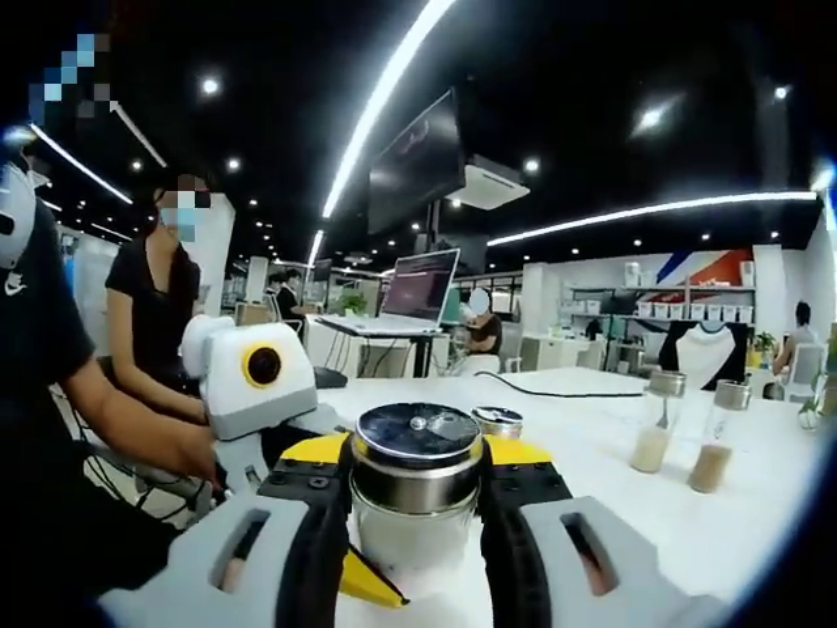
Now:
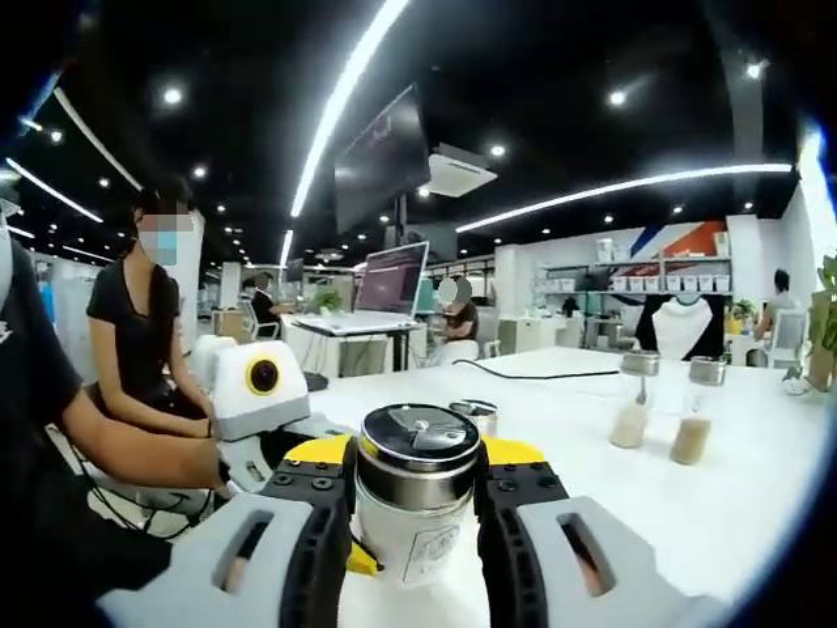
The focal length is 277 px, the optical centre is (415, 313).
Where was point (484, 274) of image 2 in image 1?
[511, 290]
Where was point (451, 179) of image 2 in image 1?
[484, 191]
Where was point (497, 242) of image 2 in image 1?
[526, 259]
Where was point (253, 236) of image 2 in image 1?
[283, 232]
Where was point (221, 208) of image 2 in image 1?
[253, 202]
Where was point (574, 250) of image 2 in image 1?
[602, 272]
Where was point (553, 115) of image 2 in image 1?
[588, 133]
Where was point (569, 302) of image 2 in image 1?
[593, 325]
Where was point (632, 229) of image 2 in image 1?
[660, 254]
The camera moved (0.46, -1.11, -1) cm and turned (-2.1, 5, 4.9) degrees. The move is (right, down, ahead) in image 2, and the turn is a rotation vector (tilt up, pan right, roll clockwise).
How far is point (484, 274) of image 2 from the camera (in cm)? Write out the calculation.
Same point in image 1: (511, 290)
Lens distortion: small
Without the rotation = (511, 290) rotated by (2.1, -5, -4.9) degrees = (482, 274)
Parallax in x = 482 - 484 = -2 px, too small to triangulate
Estimated depth: about 577.2 cm
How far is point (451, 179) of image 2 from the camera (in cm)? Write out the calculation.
Same point in image 1: (484, 191)
Lens distortion: too large to triangulate
Estimated depth: about 315.8 cm
